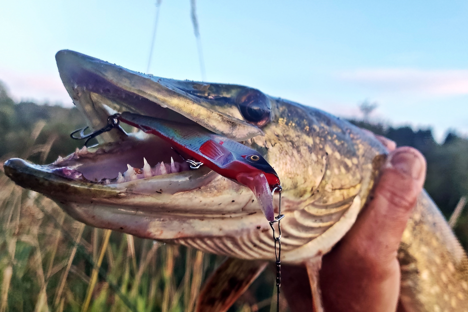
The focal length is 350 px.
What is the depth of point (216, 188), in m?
0.188
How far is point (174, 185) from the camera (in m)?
0.180
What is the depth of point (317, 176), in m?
0.235
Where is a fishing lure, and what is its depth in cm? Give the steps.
Location: (207, 152)
Endpoints: (113, 114), (278, 182)
Span in the image = sqrt((278 - 113)^2 + (182 - 114)^2) = 178 px
Real span ≈ 8.5 cm
Depth = focal length * real span / span in the image = 350 * 8.5 / 178 = 16.7 cm
